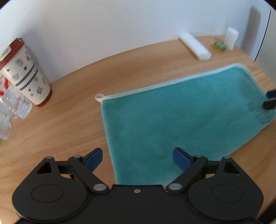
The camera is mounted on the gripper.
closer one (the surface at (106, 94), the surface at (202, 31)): The surface at (106, 94).
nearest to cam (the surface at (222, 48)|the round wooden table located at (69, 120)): The round wooden table located at (69, 120).
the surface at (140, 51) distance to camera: 0.31 metres.
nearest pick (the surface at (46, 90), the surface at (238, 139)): The surface at (238, 139).
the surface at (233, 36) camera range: 0.25 metres.
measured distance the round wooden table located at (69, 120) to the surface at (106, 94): 0.09 metres.
